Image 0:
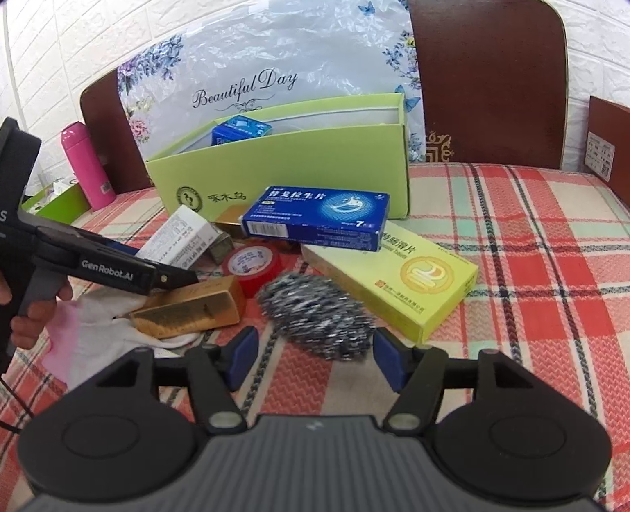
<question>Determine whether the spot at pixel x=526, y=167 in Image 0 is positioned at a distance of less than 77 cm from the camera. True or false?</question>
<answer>True.</answer>
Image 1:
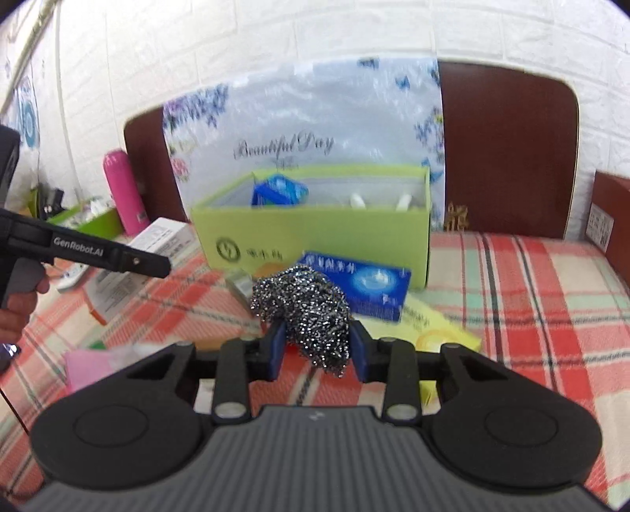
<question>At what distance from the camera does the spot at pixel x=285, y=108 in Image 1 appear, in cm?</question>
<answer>39.4 cm.</answer>
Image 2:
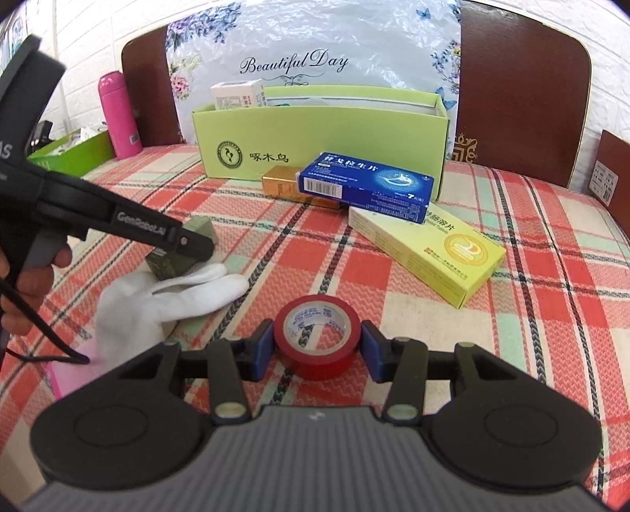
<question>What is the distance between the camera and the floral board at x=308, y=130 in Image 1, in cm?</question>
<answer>40.1 cm.</answer>
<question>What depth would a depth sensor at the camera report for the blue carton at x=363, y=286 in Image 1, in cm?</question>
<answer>25.2 cm.</answer>
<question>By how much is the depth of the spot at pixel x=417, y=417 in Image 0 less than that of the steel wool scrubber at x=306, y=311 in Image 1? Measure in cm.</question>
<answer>8.1 cm.</answer>
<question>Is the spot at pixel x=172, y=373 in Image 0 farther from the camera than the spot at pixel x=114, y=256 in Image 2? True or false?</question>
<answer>False.</answer>
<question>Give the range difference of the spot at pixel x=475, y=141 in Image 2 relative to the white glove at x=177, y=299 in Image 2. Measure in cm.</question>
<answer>18.2 cm.</answer>
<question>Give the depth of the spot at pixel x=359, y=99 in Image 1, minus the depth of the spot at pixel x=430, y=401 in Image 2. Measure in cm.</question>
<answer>22.4 cm.</answer>
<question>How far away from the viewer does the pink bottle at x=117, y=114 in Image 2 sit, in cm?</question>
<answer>44.5 cm.</answer>
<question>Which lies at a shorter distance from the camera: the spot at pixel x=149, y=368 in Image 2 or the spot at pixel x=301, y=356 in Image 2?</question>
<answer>The spot at pixel x=149, y=368 in Image 2.</answer>
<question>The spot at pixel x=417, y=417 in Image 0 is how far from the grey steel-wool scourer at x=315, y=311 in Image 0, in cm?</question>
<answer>8.9 cm.</answer>
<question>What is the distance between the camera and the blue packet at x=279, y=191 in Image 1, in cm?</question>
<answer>35.6 cm.</answer>
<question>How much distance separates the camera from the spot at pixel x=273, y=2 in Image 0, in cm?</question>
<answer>29.1 cm.</answer>
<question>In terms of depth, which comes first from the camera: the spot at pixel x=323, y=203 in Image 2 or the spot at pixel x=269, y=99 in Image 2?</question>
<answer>The spot at pixel x=323, y=203 in Image 2.</answer>
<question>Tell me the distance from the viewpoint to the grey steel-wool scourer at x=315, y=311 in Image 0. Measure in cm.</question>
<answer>14.3 cm.</answer>
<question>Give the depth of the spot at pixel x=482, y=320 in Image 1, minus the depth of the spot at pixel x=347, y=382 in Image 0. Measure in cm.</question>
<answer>8.1 cm.</answer>
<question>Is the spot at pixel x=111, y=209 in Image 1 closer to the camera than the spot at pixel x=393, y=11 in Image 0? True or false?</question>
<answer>False.</answer>
